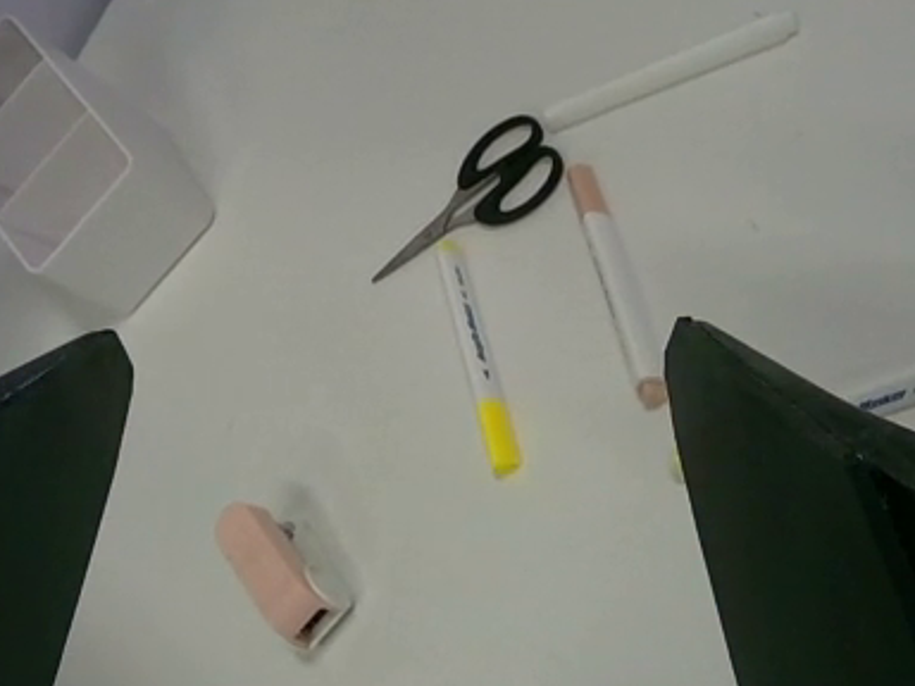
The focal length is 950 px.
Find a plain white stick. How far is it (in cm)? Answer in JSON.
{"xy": [770, 32], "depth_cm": 40.5}
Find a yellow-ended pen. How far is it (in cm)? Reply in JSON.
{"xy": [496, 420], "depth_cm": 39.5}
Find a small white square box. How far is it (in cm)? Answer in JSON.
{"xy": [77, 175], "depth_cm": 58.3}
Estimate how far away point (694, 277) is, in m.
0.377
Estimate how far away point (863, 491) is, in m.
0.082
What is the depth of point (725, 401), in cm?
12.0
